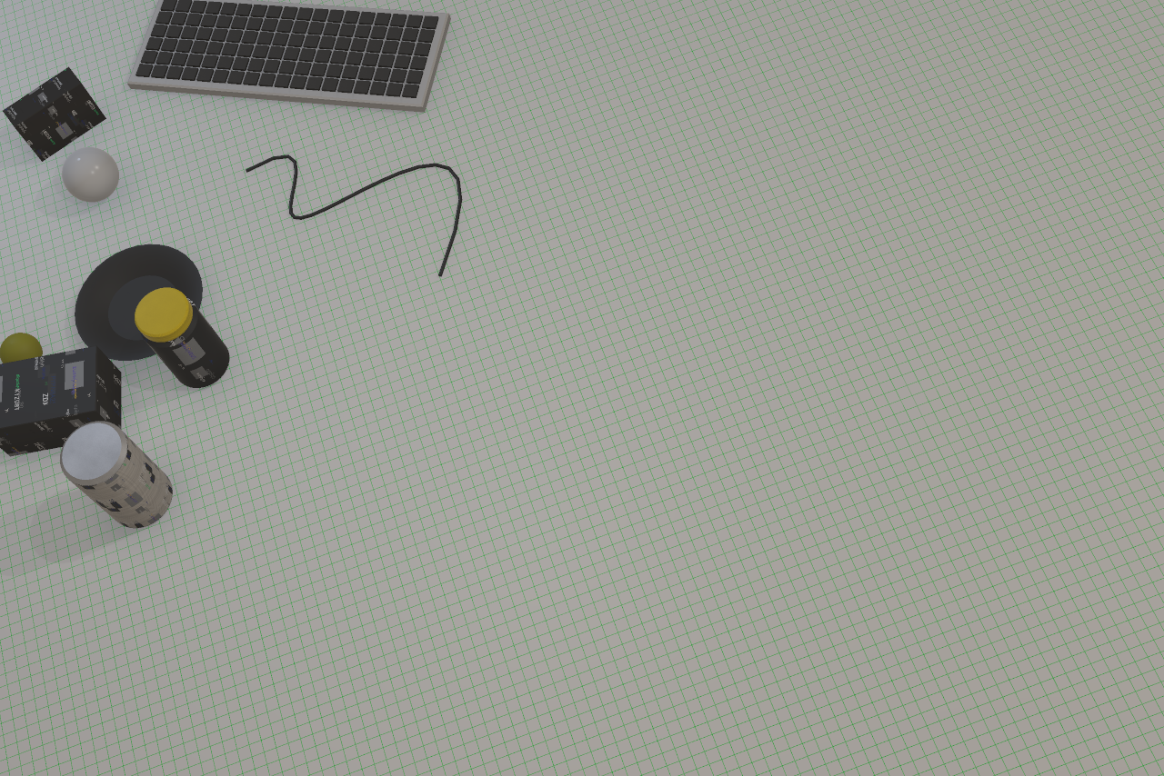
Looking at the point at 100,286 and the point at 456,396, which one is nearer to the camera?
the point at 456,396

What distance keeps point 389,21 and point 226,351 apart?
1.439ft

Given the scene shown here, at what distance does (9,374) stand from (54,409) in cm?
6.9

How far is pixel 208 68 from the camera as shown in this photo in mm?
1774

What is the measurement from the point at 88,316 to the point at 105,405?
0.13m

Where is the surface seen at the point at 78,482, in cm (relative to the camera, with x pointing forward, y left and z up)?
(144.3, 46.9, -8.9)

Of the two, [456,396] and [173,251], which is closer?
[456,396]

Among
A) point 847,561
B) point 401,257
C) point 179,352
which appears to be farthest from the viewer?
point 401,257

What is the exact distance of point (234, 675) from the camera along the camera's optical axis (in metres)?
1.47

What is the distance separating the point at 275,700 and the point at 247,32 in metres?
0.79

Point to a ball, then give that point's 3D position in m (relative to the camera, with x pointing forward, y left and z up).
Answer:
[90, 174], at (1.682, 0.534, 0.232)

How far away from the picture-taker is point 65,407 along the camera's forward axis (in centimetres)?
154.6

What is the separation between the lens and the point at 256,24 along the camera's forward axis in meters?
1.79

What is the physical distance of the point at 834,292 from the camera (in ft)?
5.09

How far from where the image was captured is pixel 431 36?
5.724 feet

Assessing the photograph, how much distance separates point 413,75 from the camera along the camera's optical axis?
1.72 metres

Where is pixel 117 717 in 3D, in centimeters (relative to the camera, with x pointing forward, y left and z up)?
(146.4, 43.9, -31.1)

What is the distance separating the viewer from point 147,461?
1.50 meters
